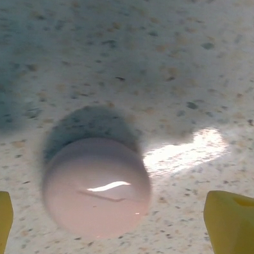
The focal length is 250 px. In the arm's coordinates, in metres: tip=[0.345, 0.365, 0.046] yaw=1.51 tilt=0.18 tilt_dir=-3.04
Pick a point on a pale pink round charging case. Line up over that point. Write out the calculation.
Pale pink round charging case: at (95, 188)
Where the gripper would land: (108, 184)
Offset right in the image ≈ -0.006 m
Offset up in the image ≈ -0.001 m
Image right, in the arm's axes = (cos(yaw), sin(yaw)) = (cos(1.51), sin(1.51)) = (0.061, 0.998)
Image up, in the arm's axes = (-sin(yaw), cos(yaw)) = (-0.998, 0.061)
Move = offset right × image right + offset up × image up = -0.006 × (0.061, 0.998) + (-0.001) × (-0.998, 0.061) = (0.001, -0.006) m
New position = tip + move = (0.345, 0.365) + (0.001, -0.006) = (0.346, 0.359) m
Distance to move = √(0.001² + (-0.006)²) = 0.006 m
Lined up before moving (within 0.02 m)? 0.006 < 0.02, so yes
